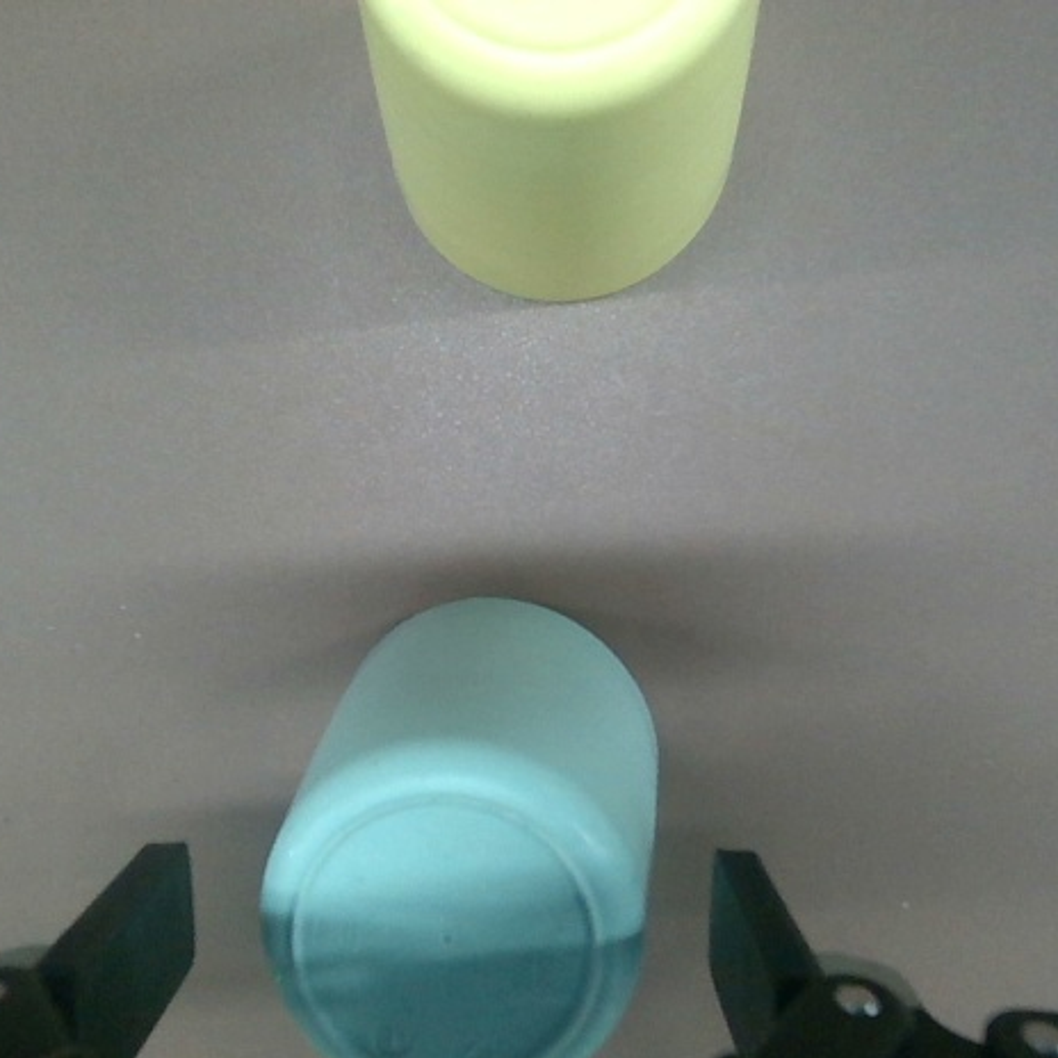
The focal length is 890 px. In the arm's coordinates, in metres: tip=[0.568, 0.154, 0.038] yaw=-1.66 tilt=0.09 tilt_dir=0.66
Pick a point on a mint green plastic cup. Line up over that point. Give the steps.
Mint green plastic cup: pixel (461, 856)
Where the gripper would land: (460, 872)
Gap right in the picture ≈ 0.005 m
Gap up in the picture ≈ 0.020 m
Picture right, in the arm's axes = (cos(yaw), sin(yaw)) = (cos(-1.66), sin(-1.66)) = (-0.089, -0.996)
Picture up, in the arm's axes = (-sin(yaw), cos(yaw)) = (0.996, -0.089)
Move = gap right × picture right + gap up × picture up = 0.005 × (-0.089, -0.996) + 0.020 × (0.996, -0.089) = (0.019, -0.007) m
Goal = tip + move = (0.568, 0.154) + (0.019, -0.007) = (0.587, 0.147) m
Length of the move = √(0.019² + (-0.007)²) = 0.02025 m
Lined up before moving (within 0.02 m)? 0.02025 ≥ 0.02, so no
